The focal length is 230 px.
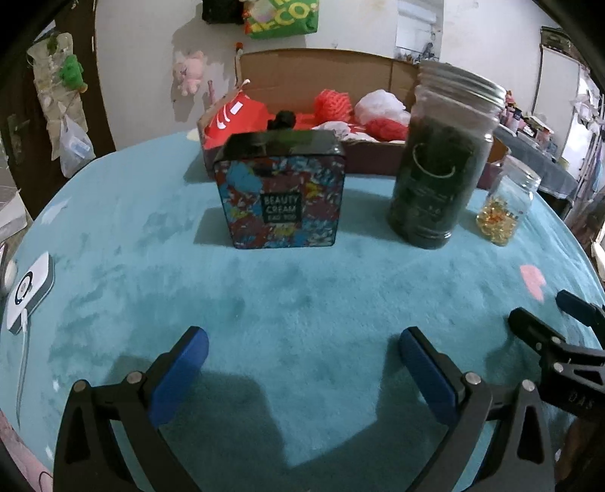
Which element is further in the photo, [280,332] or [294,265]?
[294,265]

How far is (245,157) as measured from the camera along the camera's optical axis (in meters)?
0.102

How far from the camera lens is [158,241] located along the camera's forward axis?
156 mm

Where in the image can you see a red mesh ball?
(335, 104)

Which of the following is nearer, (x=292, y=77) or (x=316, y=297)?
(x=316, y=297)

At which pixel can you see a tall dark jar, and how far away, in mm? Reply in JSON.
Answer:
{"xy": [439, 163], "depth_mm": 109}

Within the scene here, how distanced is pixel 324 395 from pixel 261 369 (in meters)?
0.032

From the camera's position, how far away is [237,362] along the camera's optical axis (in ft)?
0.332

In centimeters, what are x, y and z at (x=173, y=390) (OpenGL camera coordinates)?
(-4.9, -4.8, -6.8)

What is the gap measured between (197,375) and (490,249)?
9.28 inches

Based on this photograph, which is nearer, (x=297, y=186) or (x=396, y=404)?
(x=396, y=404)

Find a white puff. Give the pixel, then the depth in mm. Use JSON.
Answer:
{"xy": [380, 104], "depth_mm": 294}

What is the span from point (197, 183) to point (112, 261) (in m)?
0.116

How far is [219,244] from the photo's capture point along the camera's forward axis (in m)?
0.153

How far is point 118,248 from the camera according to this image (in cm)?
15.0

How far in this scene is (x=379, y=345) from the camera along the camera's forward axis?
0.108m

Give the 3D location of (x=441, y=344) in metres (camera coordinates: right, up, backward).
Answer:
(0.076, -0.045, -0.106)

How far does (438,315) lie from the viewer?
0.118 m

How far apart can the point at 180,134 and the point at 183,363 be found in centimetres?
44.5

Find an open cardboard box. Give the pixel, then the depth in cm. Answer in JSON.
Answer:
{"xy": [325, 72], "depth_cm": 31.5}

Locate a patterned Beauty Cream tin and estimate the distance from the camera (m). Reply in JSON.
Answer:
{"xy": [282, 197], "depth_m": 0.122}

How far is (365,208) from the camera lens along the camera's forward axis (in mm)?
182
